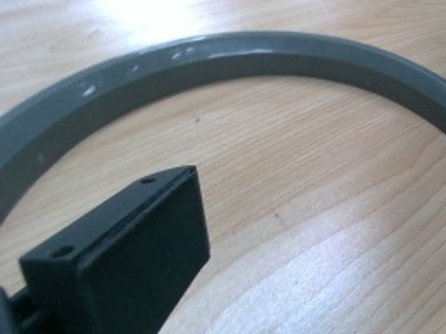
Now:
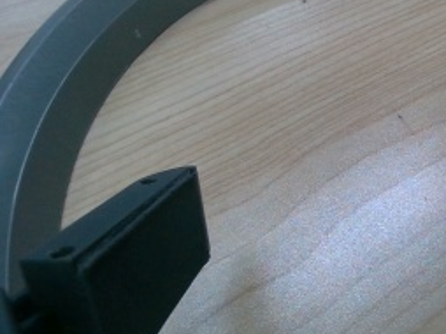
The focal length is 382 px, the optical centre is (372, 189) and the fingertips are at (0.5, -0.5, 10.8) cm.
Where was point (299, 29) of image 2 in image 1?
[193, 144]
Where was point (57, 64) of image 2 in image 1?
out of view
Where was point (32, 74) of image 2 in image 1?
out of view
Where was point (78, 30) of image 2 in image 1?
out of view
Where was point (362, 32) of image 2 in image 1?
[247, 145]
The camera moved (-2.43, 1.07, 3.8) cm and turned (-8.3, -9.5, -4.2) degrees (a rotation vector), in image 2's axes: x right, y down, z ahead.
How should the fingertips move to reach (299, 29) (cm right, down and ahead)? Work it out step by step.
Same point in image 1: (193, 144)
Lens distortion: small
With the camera's turn undone = (193, 144) rotated by (8.3, 9.5, 4.2) degrees = (267, 80)
Shift in y = 80 - 29 = 51 px
Pixels from centre = 80 - 189 = -109 px
Depth = (focal length · move down - pixels from centre · move ahead) / shift = (382 · 1.07 - (-109) · 3.8) / 51 = (408.74 - (-414.2)) / 51 = 822.94 / 51 = 16.1 cm
Right of the camera = (x - centre x) · depth / focal length = (299 - 372) · 16.1 / 382 = -3.1 cm
Down from the camera = (y - centre y) · depth / focal length = (29 - 189) · 16.1 / 382 = -6.7 cm
From the fingertips = (right, down, depth) - fingertips = (-3.1, -6.7, 16.1) - (0.5, -0.5, 10.8) = (-3.6, -6.2, 5.3) cm
If I closed now, would that point be between the fingertips? no
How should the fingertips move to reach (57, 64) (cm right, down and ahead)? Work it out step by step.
Same point in image 1: out of view, so can't triangulate
Depth by eye ≈ 11.8 cm
Right of the camera = (x - centre x) · depth / focal length = (57 - 372) · 11.8 / 382 = -9.7 cm
Down from the camera = (y - centre y) · depth / focal length = (64 - 189) · 11.8 / 382 = -3.9 cm
From the fingertips = (right, down, depth) - fingertips = (-9.7, -3.9, 11.8) - (0.5, -0.5, 10.8) = (-10.2, -3.4, 1.0) cm
If I closed now, would that point be between the fingertips? no
